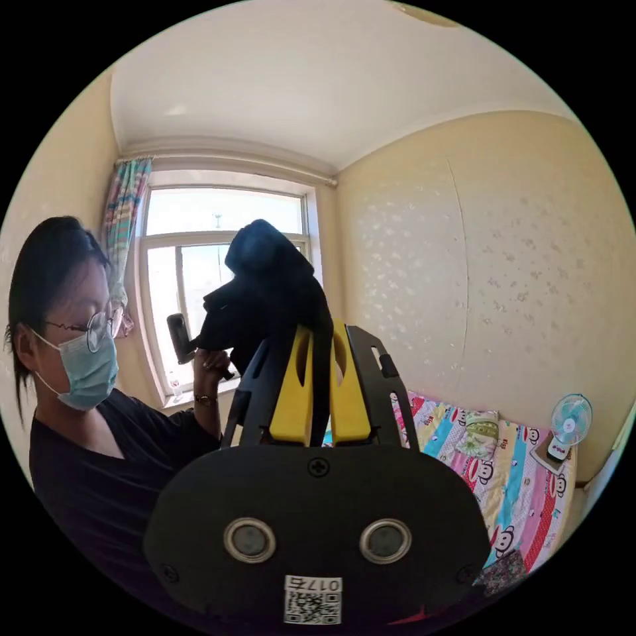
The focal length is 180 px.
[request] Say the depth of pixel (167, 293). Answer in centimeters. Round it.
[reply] 119 centimeters
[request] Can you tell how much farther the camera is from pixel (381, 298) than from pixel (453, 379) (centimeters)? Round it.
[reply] 45 centimeters
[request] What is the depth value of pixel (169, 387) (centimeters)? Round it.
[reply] 119 centimeters
